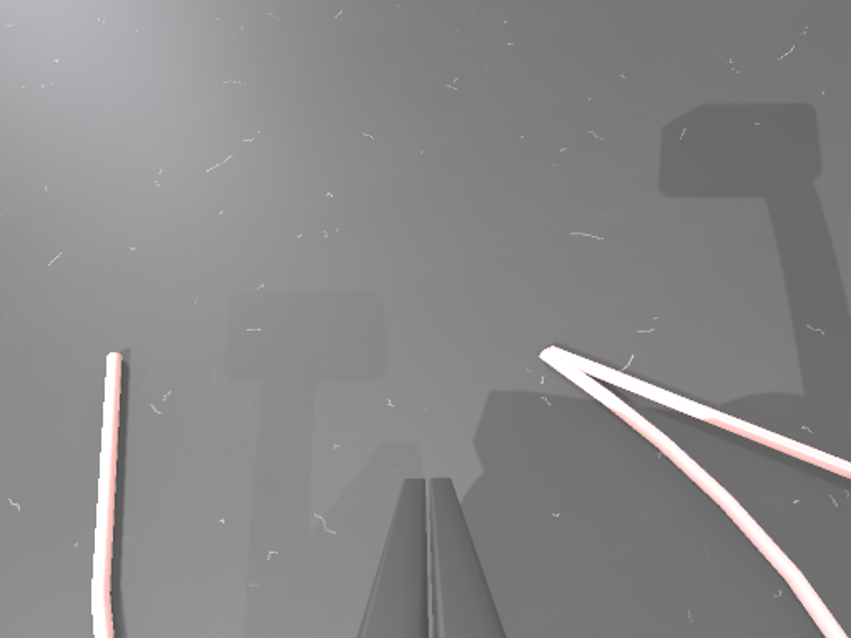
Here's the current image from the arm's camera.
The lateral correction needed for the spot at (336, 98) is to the left.
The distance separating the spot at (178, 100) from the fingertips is 22 cm.
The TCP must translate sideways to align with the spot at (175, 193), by 10 cm left.
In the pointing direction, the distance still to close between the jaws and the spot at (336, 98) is 17 cm.
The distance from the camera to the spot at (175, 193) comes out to 22 cm.
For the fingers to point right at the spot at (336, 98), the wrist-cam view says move up.
